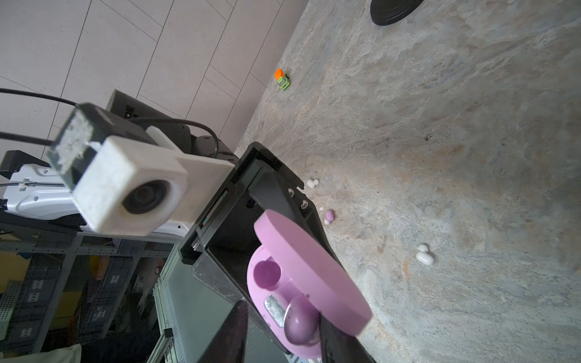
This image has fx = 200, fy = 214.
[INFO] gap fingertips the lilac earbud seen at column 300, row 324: 1 cm
